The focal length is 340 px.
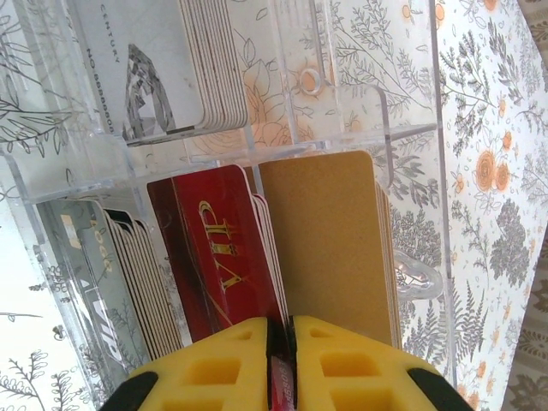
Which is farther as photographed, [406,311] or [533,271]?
[533,271]

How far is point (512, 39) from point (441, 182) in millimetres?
189

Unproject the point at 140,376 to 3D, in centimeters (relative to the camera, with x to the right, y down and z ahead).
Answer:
(-2.5, 3.2, 6.2)

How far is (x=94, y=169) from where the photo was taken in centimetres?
12.9

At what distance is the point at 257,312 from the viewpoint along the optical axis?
0.299 feet

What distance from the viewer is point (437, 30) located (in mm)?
257

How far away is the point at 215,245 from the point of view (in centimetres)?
9.5

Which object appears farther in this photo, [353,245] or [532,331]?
[532,331]

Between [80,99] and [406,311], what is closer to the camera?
[80,99]

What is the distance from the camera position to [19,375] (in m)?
0.121

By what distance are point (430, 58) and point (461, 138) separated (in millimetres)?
81

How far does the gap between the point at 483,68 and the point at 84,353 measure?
0.369 metres

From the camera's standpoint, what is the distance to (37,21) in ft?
0.376

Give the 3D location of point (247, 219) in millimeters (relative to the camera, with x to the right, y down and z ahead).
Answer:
(-8, 4, 85)

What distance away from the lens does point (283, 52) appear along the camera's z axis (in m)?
0.176

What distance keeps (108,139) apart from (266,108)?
0.078 metres

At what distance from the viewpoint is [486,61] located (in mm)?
309
